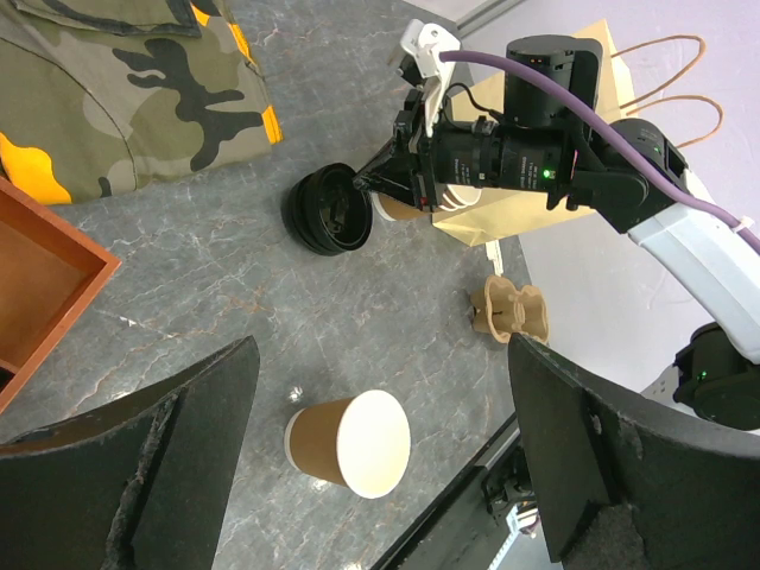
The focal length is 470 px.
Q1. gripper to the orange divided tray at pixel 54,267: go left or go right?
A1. Left, I think.

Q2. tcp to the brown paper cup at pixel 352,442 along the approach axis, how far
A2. Around 6.3cm forward.

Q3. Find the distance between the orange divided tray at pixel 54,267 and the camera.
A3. It's roughly 32.1cm from the lens.

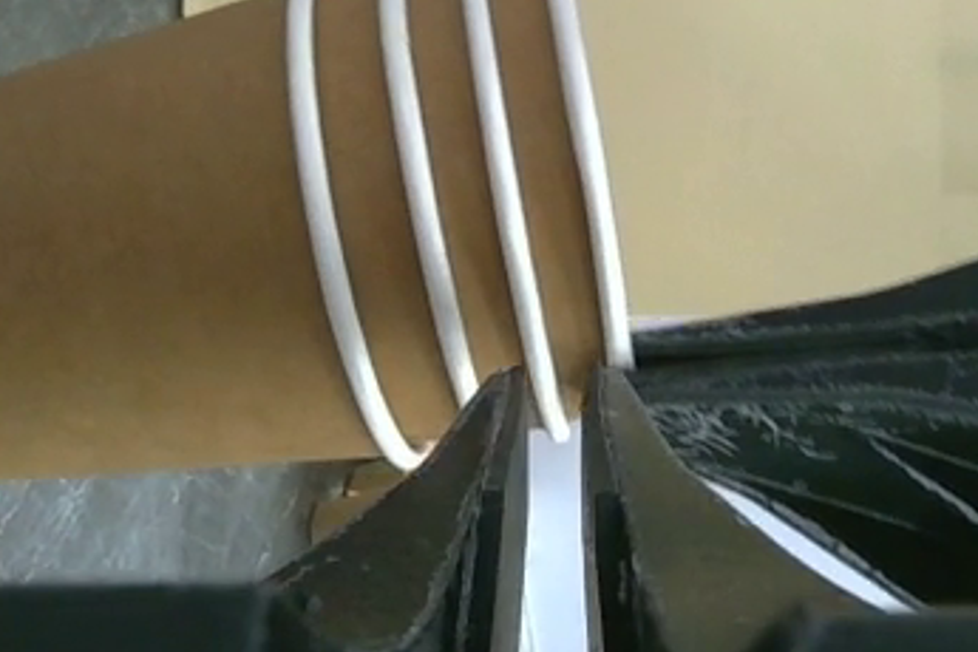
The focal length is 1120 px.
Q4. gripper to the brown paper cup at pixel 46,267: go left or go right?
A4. Left, I think.

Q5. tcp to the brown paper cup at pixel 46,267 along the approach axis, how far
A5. Around 2.7cm forward.

